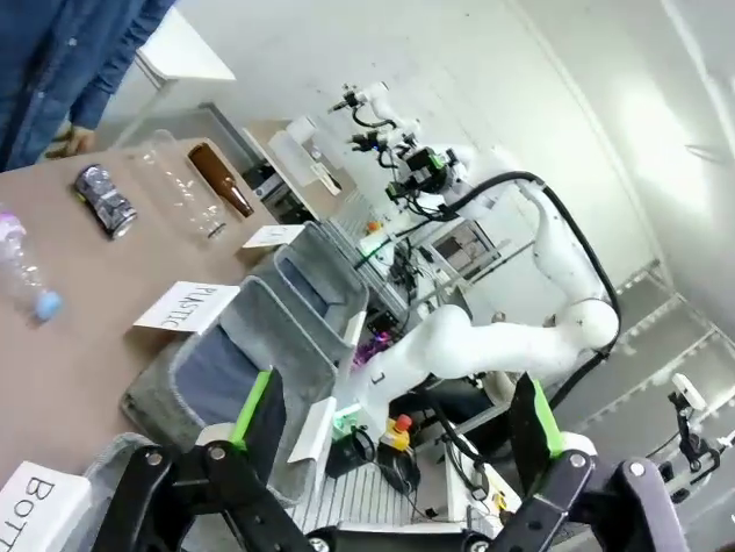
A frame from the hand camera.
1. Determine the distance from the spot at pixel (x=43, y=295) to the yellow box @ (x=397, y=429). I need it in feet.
3.0
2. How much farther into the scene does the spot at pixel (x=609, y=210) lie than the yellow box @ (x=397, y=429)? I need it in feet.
6.6
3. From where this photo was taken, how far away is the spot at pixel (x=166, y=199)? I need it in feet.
2.3
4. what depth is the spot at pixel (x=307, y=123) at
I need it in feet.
7.3
